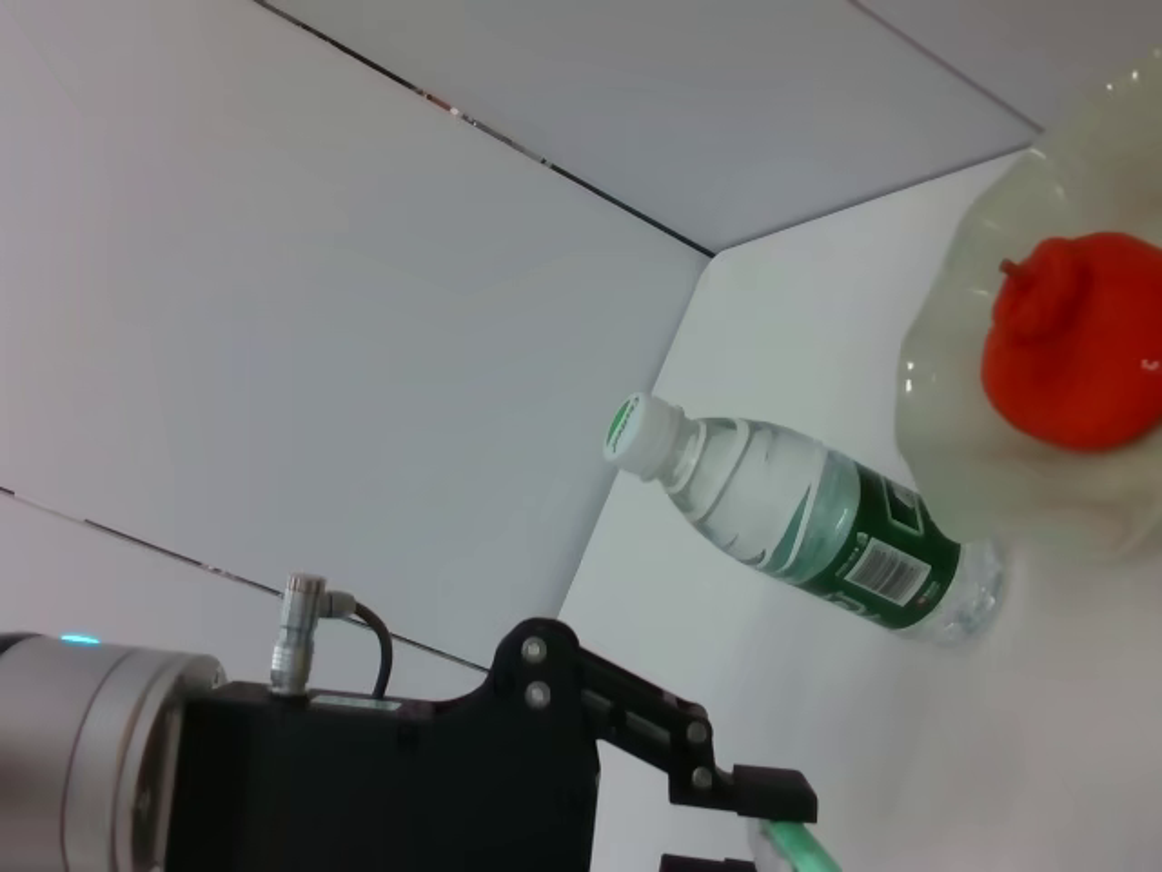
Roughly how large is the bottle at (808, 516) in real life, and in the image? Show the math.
Real size ≈ 18.3 cm
Edge pixels: (614, 419), (995, 610)
Size in pixels = √((995 − 614)² + (610 − 419)²) = 426 px
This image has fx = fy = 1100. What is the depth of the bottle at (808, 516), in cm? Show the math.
Depth = focal length × real size ÷ size in pixels = 1100 × 18.3 ÷ 426 = 47.3 cm
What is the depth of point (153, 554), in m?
0.825
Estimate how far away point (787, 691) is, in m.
0.577
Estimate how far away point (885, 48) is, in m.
0.563
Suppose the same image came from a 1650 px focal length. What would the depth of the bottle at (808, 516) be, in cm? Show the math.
Depth = focal length × real size ÷ size in pixels = 1650 × 18.3 ÷ 426 = 70.9 cm
